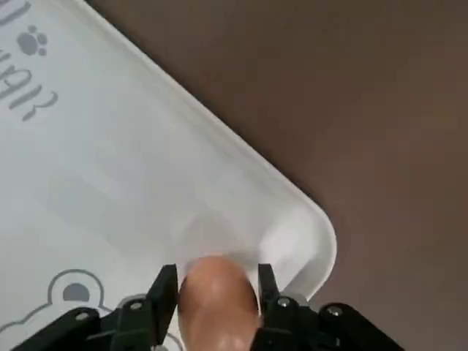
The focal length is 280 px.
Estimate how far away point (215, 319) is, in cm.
12.7
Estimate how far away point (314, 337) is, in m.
0.10
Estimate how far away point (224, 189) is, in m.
0.17
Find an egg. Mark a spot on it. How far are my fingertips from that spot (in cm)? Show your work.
Where the fingertips would meet: pixel (219, 276), depth ≈ 15.6 cm
Egg: pixel (218, 307), depth ≈ 12.9 cm
Forward = object depth - fingertip depth = 12.9 - 15.6 = -2.7 cm
Right of the fingertips ≈ 0.1 cm
Down from the fingertips ≈ 0.5 cm
Straight-line distance = sqrt(forward^2 + right^2 + down^2) = sqrt((-2.7)^2 + 0.1^2 + 0.5^2) = 2.7 cm
